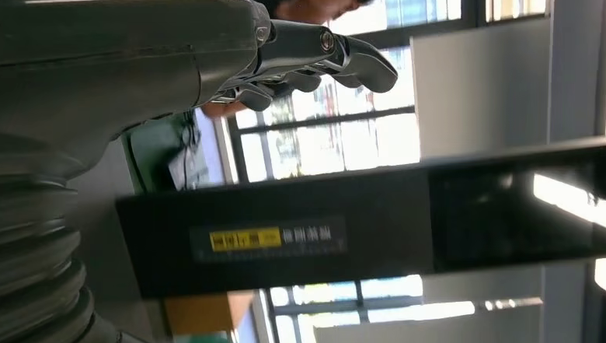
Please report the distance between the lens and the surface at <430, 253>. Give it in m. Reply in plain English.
Roughly 0.441 m.
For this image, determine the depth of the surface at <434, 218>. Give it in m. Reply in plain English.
The camera is 0.434 m from the surface at <434, 218>.
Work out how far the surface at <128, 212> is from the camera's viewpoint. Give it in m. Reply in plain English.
The depth is 0.456 m.
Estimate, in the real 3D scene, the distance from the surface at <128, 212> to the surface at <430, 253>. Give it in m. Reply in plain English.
Approximately 0.409 m.
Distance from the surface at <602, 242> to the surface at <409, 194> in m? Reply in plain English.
Just about 0.266 m.
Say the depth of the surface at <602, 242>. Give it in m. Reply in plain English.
I'd estimate 0.434 m.
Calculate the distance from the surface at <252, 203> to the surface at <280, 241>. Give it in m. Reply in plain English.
Straight line: 0.063 m.
